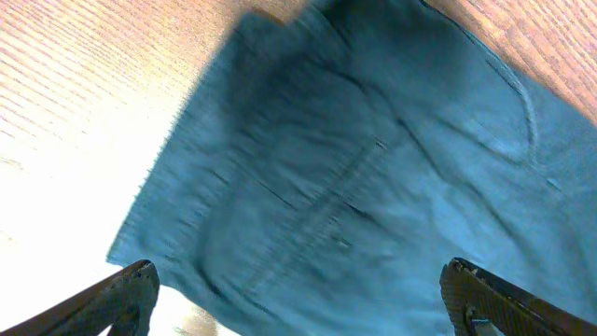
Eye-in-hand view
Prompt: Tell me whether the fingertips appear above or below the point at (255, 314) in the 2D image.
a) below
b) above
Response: b

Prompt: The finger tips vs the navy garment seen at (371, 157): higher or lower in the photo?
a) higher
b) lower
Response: b

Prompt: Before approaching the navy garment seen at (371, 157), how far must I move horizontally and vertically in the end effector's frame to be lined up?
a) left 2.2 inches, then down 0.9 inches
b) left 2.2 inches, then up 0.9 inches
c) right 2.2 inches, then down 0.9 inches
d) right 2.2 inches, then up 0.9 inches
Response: c

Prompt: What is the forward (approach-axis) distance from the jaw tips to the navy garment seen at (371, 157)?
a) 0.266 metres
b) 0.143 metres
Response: b

